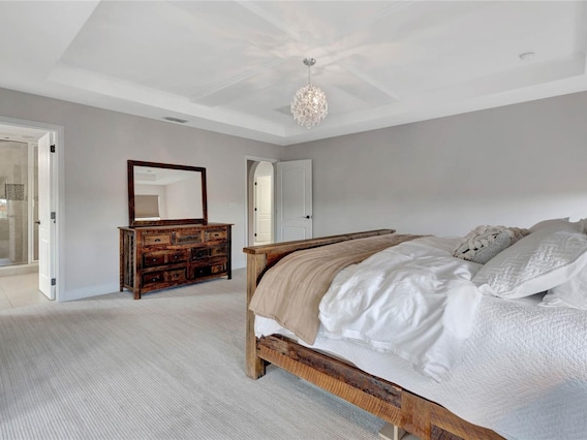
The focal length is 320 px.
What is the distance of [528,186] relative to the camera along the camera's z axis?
3856mm

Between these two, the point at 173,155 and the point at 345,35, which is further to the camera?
the point at 173,155

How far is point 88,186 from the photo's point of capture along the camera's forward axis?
156 inches

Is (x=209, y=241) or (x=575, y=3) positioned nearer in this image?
(x=575, y=3)

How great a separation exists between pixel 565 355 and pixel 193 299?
139 inches

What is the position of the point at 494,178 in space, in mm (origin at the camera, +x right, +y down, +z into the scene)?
(2566, -535, 4075)

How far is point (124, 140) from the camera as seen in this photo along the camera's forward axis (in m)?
4.25

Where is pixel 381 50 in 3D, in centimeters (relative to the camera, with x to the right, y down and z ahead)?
(81, -156, 292)

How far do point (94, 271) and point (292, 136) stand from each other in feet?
12.1

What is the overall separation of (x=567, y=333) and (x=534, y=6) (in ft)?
7.99

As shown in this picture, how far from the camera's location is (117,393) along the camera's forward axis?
6.41 ft

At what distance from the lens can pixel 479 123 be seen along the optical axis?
416 centimetres

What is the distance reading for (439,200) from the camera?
4.52 m

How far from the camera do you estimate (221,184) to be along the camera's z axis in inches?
214

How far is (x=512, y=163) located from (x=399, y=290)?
350 centimetres

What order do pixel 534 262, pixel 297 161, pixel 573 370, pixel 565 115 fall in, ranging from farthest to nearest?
pixel 297 161
pixel 565 115
pixel 534 262
pixel 573 370

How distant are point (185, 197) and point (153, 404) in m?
3.45

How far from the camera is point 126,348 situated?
254 cm

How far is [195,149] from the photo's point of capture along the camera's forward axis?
505 cm

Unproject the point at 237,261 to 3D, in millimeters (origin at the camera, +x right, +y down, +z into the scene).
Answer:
(-1008, 748, 5688)

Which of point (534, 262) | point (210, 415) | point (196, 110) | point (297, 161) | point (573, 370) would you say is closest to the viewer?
point (573, 370)

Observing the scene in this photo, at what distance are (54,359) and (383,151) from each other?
184 inches
